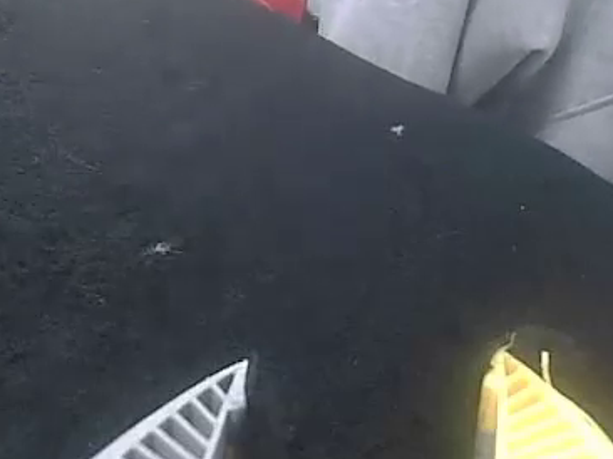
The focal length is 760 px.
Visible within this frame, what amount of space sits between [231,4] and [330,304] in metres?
0.263

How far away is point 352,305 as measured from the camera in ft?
0.986

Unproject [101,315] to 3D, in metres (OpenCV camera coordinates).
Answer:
(-0.071, 0.030, 0.267)

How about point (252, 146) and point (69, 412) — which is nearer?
point (69, 412)

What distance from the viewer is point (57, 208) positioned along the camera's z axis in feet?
0.993

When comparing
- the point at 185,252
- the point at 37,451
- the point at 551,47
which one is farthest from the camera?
the point at 551,47

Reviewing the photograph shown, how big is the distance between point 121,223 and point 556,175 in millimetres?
257

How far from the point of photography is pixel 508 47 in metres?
0.510

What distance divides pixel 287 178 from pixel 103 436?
16.1 centimetres

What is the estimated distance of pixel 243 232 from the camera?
319 millimetres

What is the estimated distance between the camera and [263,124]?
15.36 inches

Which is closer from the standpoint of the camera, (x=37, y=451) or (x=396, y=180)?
(x=37, y=451)

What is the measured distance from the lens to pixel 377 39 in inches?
21.11

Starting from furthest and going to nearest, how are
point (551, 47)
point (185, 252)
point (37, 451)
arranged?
point (551, 47)
point (185, 252)
point (37, 451)

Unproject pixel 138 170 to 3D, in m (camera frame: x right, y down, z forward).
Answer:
(-0.073, -0.026, 0.333)

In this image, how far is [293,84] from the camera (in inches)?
17.03

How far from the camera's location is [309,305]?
0.294m

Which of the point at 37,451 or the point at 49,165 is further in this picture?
the point at 49,165

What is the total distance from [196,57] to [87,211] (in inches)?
5.87

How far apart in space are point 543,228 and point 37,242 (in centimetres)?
24.2

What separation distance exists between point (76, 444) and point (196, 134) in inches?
6.94

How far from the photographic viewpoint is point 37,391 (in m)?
0.240

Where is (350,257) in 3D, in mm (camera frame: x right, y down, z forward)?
(19, 12, 325)
